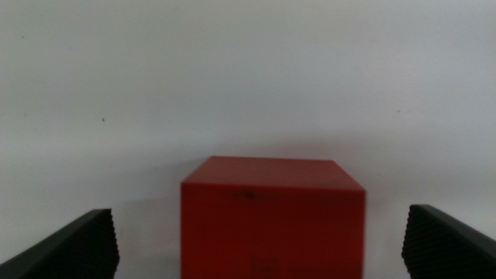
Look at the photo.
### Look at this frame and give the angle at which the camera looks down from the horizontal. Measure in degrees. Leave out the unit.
84

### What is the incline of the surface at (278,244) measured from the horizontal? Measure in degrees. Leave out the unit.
0

